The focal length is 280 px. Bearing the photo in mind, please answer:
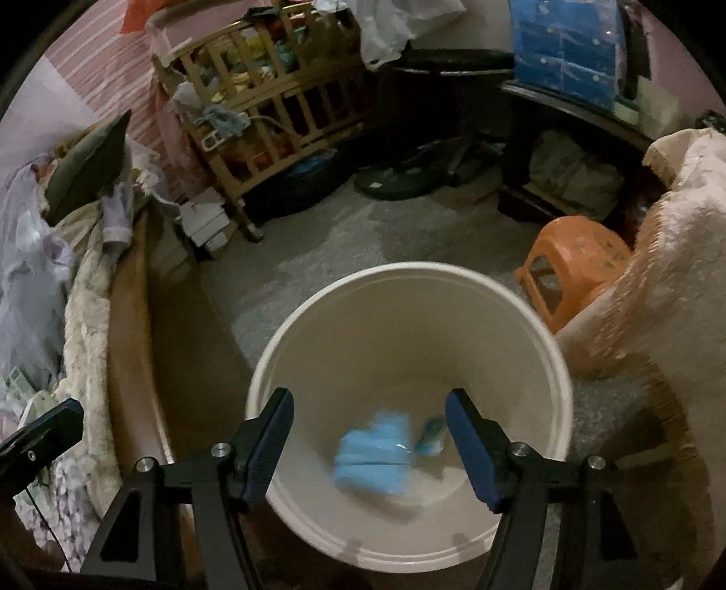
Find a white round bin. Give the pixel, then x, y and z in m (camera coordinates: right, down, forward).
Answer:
(408, 327), at (0.051, 0.007, 0.326)

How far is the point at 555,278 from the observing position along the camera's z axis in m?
0.569

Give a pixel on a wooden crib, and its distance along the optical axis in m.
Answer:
(268,91), 0.650 m

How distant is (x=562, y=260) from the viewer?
44.0 cm

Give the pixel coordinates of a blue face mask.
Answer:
[372, 459]

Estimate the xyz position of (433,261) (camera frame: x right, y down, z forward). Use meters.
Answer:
(0.191, -0.168, 0.749)

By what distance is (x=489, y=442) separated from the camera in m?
0.078

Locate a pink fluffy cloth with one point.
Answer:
(671,253)

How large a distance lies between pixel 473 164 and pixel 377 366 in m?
0.984

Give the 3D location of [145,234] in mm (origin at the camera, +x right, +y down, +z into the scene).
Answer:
(-393, -156, 369)

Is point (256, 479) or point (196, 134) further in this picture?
point (196, 134)

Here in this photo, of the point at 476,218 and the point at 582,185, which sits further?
the point at 476,218

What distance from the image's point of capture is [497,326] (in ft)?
0.828

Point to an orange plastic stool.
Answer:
[571,268]

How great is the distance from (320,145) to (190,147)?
0.693 metres

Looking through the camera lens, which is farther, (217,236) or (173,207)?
(217,236)

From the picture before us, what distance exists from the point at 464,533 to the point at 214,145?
3.364 ft

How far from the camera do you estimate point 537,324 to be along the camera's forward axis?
0.206m

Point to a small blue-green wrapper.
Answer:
[431,438]

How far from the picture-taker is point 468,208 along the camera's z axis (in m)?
0.836

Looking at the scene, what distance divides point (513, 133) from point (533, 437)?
2.517 feet

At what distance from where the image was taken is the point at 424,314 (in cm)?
30.8

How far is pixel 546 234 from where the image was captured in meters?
0.497
